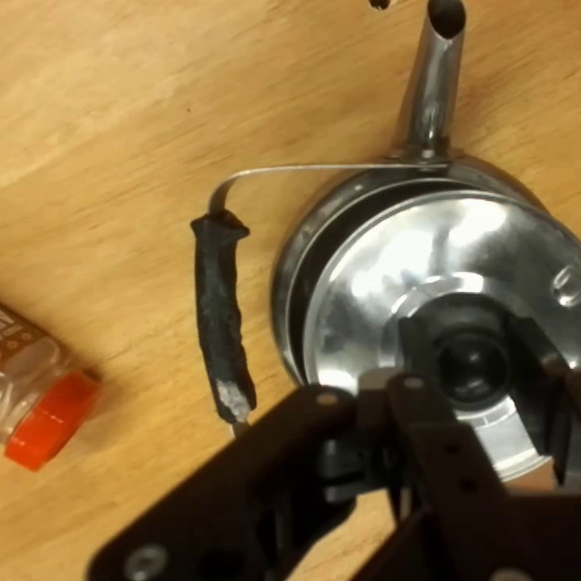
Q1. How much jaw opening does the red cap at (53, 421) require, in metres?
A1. It measures about 0.018 metres.

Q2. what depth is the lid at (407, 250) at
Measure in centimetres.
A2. It's about 16.8 centimetres away.

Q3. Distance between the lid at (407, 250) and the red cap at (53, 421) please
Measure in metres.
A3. Just about 0.163 metres.

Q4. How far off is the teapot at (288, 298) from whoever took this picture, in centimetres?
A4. Depth: 19.0 centimetres.

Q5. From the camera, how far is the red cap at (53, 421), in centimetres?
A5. About 23.3 centimetres from the camera.

